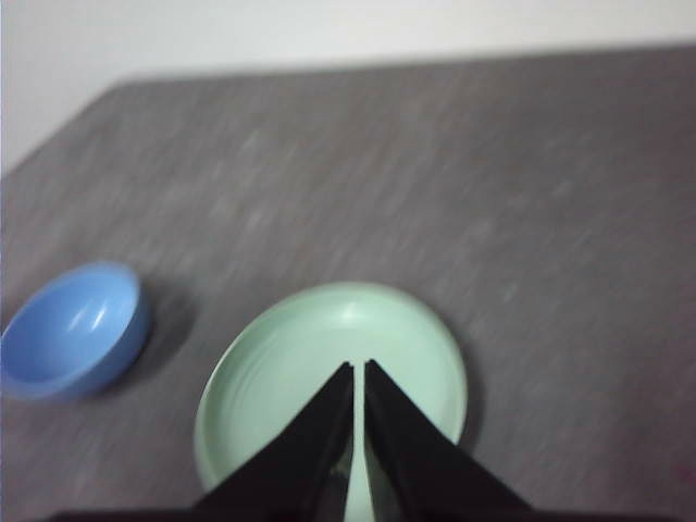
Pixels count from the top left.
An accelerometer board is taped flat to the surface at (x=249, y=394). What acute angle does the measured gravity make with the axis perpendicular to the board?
9°
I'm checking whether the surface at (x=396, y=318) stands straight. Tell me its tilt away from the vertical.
45°
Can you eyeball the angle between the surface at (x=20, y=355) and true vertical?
23°
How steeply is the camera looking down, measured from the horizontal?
45°
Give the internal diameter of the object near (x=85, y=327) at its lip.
12 centimeters
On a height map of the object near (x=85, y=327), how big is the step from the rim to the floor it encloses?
5 centimeters
